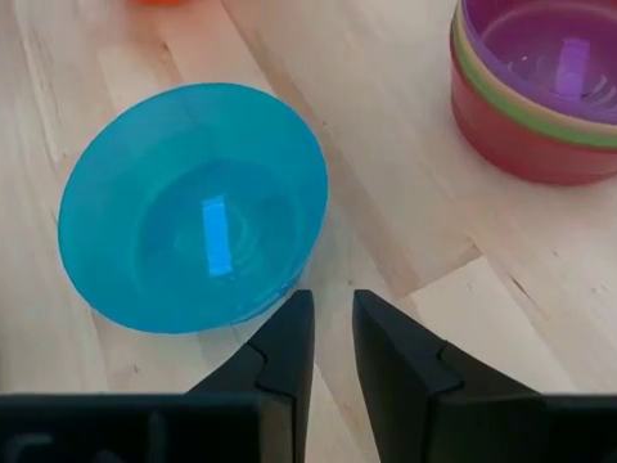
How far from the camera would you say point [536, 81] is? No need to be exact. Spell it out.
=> two hundred twenty-seven millimetres
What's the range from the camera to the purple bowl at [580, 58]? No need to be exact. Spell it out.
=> two hundred twenty-six millimetres
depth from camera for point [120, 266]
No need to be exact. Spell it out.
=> two hundred seven millimetres
